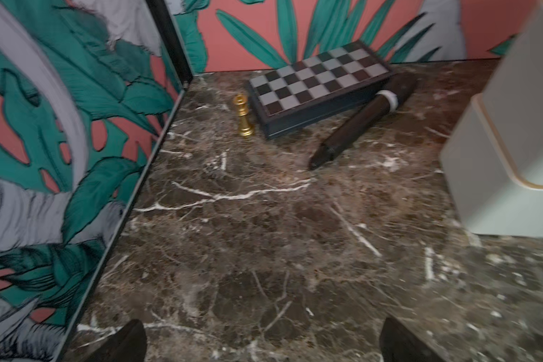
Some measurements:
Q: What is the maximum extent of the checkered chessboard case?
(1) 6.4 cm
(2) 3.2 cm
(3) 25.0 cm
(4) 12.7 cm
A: (3) 25.0 cm
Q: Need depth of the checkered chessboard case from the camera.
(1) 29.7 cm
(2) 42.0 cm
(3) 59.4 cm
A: (2) 42.0 cm
